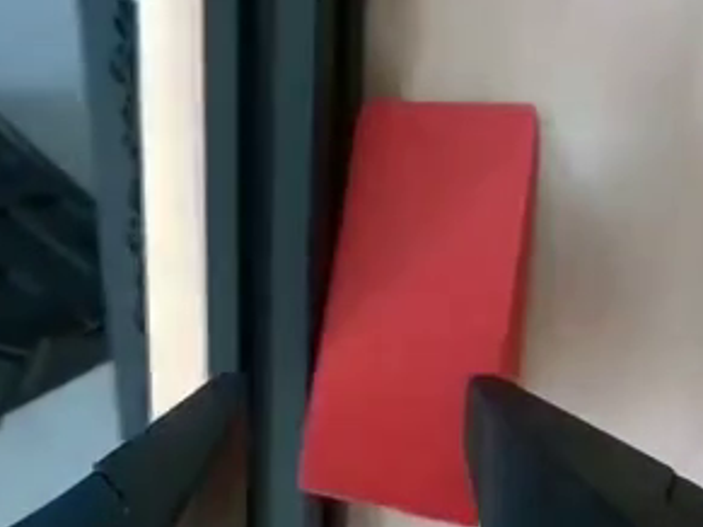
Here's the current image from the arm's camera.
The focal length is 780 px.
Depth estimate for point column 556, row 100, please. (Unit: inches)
4.7 inches
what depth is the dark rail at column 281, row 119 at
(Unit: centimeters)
12.0 centimeters
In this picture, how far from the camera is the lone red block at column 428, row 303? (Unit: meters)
0.119 meters
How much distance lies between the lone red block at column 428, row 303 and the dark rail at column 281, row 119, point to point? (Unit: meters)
0.036 meters
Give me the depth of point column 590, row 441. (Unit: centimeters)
8.3 centimeters
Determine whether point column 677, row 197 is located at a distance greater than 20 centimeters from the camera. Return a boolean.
false
